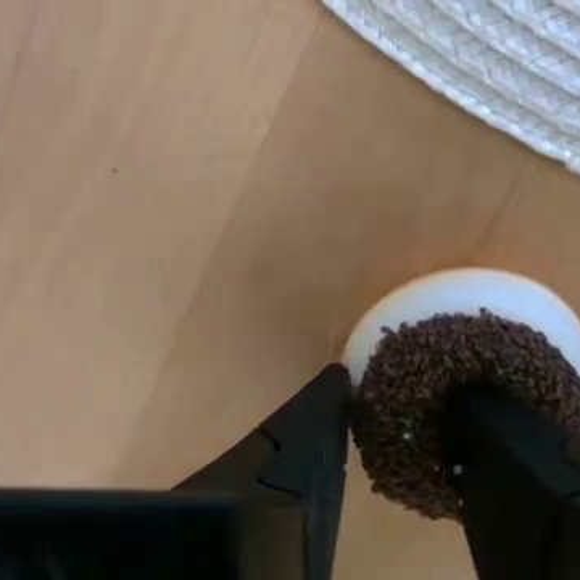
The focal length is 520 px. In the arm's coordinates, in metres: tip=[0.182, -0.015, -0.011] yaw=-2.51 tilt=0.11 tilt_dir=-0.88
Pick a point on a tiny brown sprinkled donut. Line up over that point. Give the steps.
Tiny brown sprinkled donut: at (519, 364)
Going straight down, the gripper lands at: (378, 387)
Gap right in the image ≈ 0.021 m
Gap up in the image ≈ 0.013 m
Image right, in the arm's axes = (cos(yaw), sin(yaw)) = (cos(-2.51), sin(-2.51)) = (-0.807, -0.590)
Image up, in the arm's axes = (-sin(yaw), cos(yaw)) = (0.590, -0.807)
Move = gap right × image right + gap up × image up = 0.021 × (-0.807, -0.590) + 0.013 × (0.590, -0.807) = (-0.009, -0.023) m
New position = tip + move = (0.182, -0.015) + (-0.009, -0.023) = (0.173, -0.038) m
Length of the move = √((-0.009)² + (-0.023)²) = 0.025 m
Lined up before the move (within 0.02 m)? 0.025 ≥ 0.02, so no
